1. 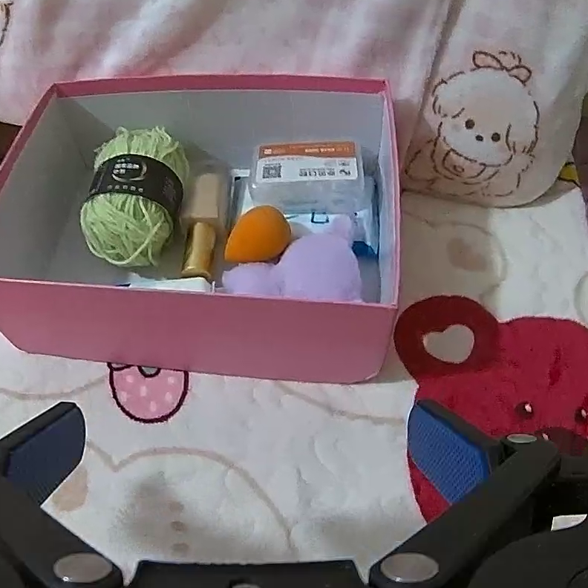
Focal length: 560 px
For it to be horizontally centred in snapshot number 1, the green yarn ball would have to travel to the right.
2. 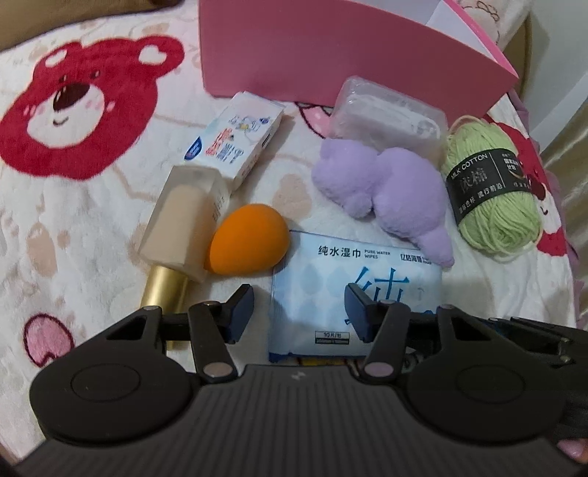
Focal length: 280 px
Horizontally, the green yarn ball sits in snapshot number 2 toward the right.
